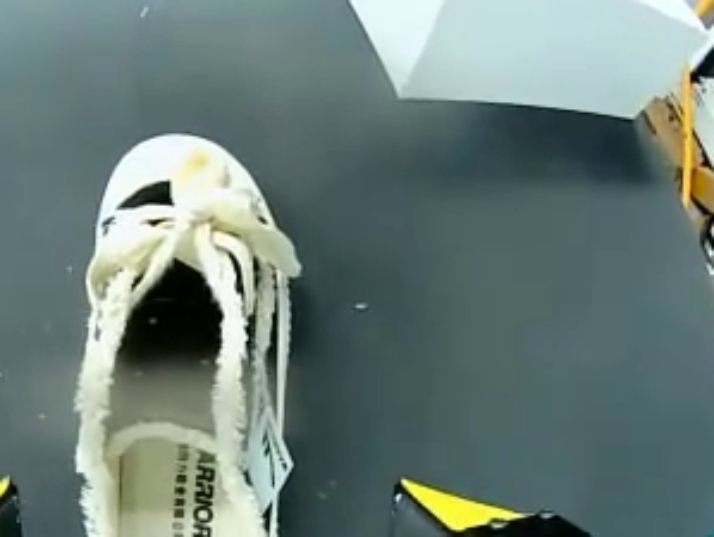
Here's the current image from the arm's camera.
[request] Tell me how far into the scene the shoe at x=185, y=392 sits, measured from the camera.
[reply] 17.5cm
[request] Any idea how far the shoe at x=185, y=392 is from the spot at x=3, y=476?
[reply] 12.9cm
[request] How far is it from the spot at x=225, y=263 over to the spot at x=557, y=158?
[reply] 31.6cm
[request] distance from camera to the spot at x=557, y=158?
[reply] 39.4cm
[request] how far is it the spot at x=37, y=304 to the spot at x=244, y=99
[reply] 19.3cm
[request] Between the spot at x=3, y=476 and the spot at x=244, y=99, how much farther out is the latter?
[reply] 13.4cm
